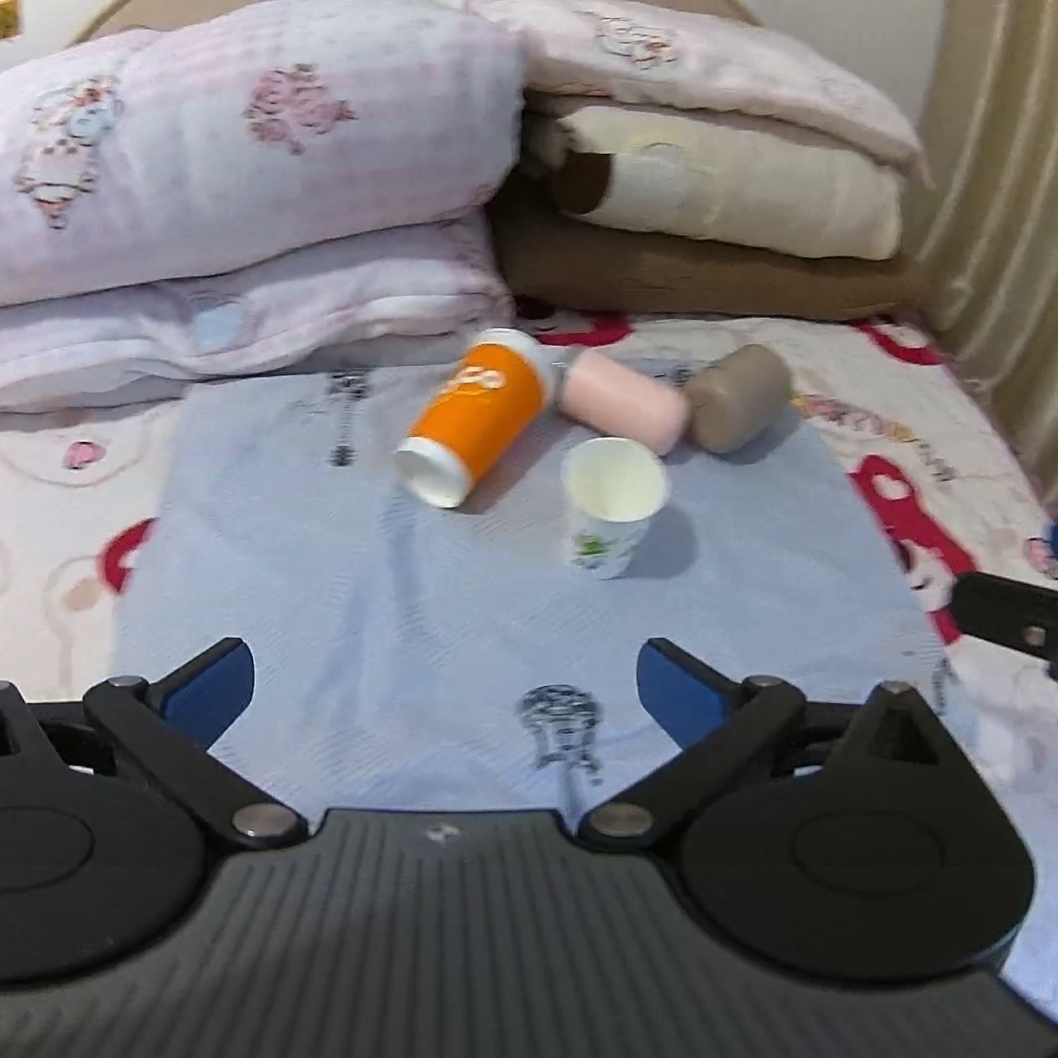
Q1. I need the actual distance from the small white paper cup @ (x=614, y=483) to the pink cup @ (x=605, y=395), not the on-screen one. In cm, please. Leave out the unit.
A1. 12.4

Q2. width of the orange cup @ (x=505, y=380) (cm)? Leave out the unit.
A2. 6.6

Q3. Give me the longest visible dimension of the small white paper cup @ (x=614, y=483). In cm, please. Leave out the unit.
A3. 9.4

